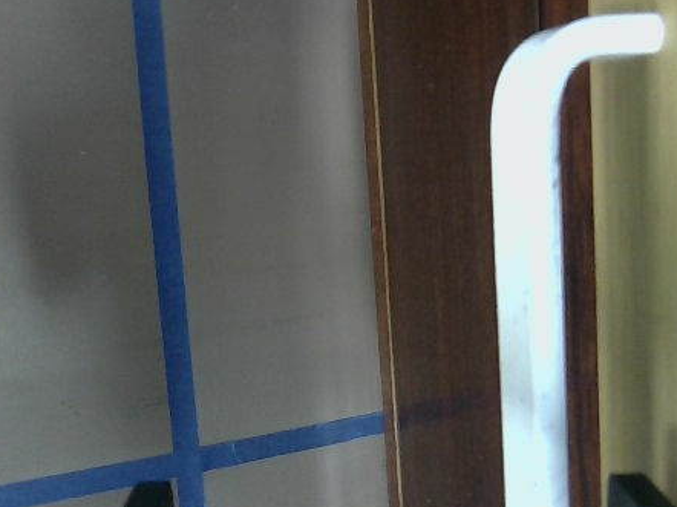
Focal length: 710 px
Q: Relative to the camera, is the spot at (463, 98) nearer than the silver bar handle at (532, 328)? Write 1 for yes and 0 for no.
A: 0
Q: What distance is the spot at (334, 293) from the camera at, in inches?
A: Roughly 11.4 inches.
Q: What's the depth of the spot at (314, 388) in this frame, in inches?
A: About 11.4 inches.
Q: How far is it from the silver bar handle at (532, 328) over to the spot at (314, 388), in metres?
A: About 0.166 metres apart.
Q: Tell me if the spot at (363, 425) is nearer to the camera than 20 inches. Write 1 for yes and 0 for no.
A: 1
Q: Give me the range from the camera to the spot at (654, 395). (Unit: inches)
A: Roughly 5.9 inches from the viewpoint.
